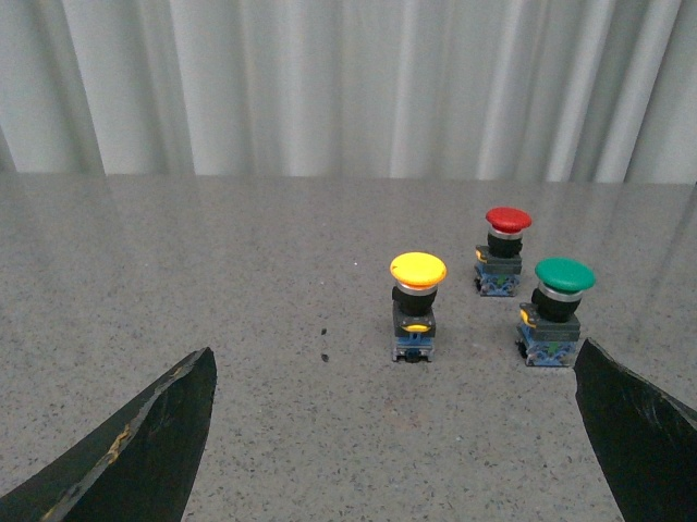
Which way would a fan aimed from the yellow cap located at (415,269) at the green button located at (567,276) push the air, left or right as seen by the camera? right
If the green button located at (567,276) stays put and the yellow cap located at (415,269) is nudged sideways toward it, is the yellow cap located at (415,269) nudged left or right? right
